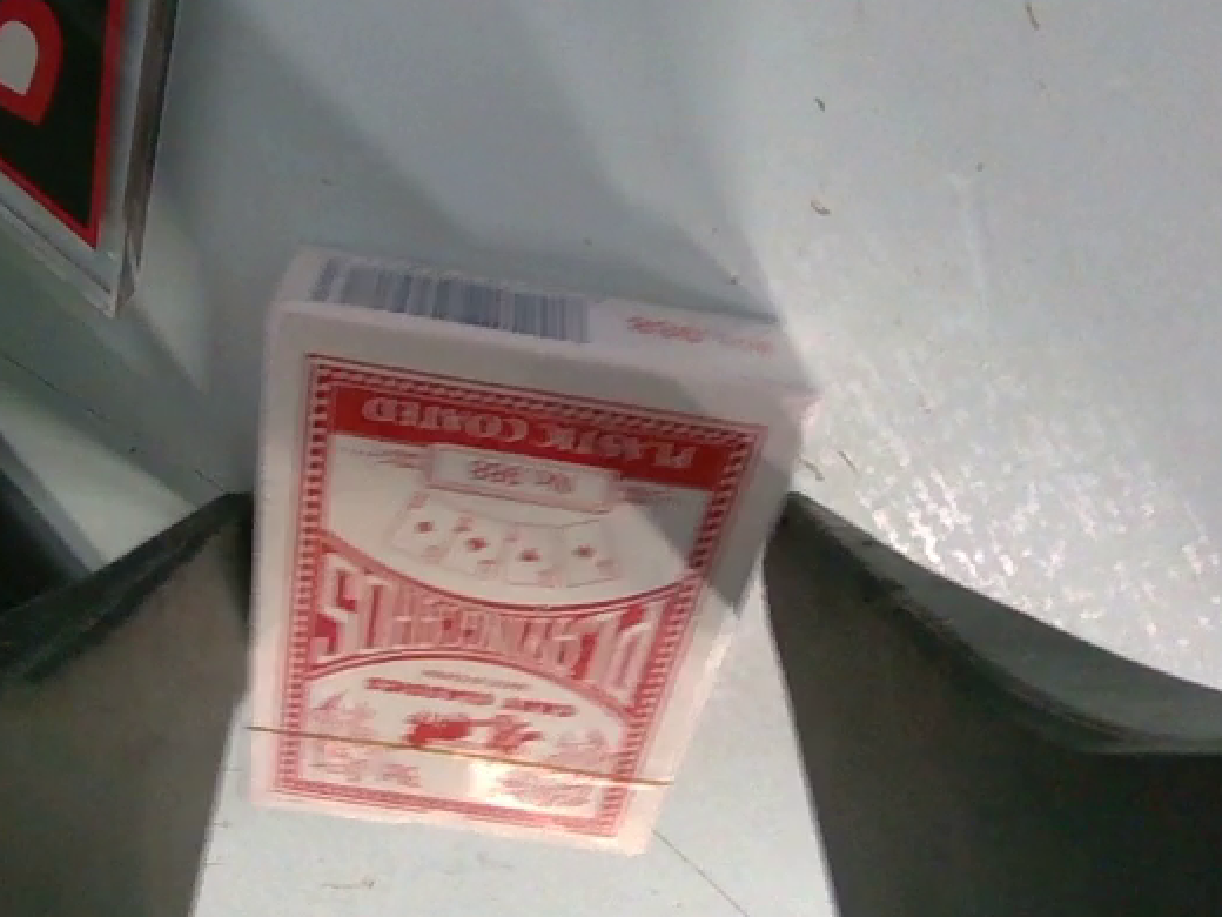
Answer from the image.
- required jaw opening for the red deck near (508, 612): 2.5 inches.
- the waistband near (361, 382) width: No waistband visible.
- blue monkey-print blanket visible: No.
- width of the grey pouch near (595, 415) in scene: No grey pouch visible.
